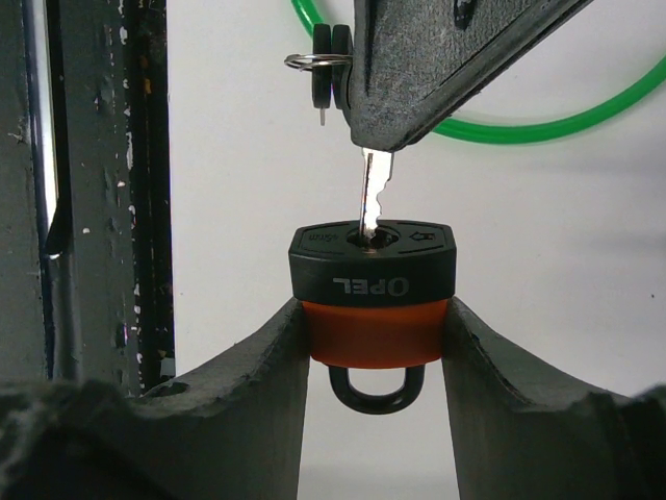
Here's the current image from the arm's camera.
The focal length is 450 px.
<question>What's the distance to pixel (172, 369) from the camera position?
1) 18.8 centimeters
2) 32.2 centimeters</question>
<answer>2</answer>
<question>How far off is pixel (359, 190) from pixel (636, 38)?
1) 21.5 centimeters
2) 35.4 centimeters</question>
<answer>1</answer>
<question>What's the distance between pixel (439, 418) and pixel (93, 190)?
1) 28.1 centimeters
2) 20.0 centimeters</question>
<answer>1</answer>
<question>distance from camera to pixel (359, 190)?
1) 21.5 centimeters
2) 30.1 centimeters</question>
<answer>2</answer>
<question>Depth to pixel (439, 418), please.
1) 11.2 centimeters
2) 31.1 centimeters
3) 18.7 centimeters
4) 51.9 centimeters</question>
<answer>2</answer>
<question>I want to know how far pixel (172, 369) is from pixel (234, 136).
1) 16.5 centimeters
2) 29.2 centimeters</question>
<answer>1</answer>
